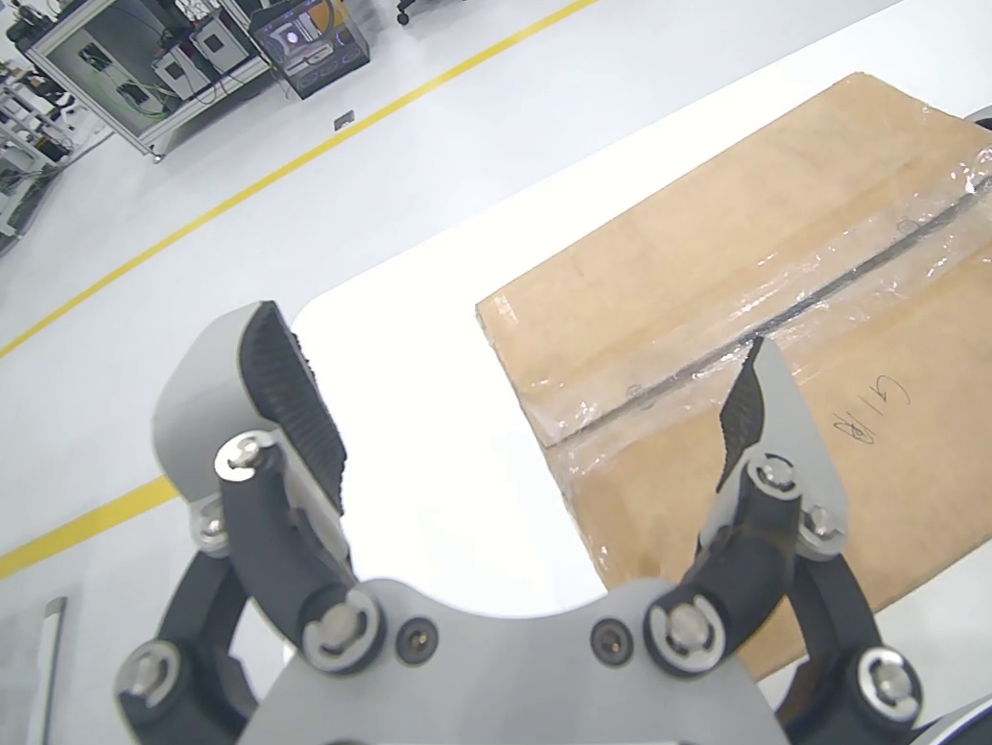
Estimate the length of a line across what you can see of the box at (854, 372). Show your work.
True size ≈ 24.4 cm
Edge pixels: (721, 153), (965, 553)
Size in the image = sqrt((965 - 721)^2 + (553 - 153)^2) = 469 px
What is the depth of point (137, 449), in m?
1.567
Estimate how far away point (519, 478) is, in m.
0.410
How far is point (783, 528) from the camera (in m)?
0.075
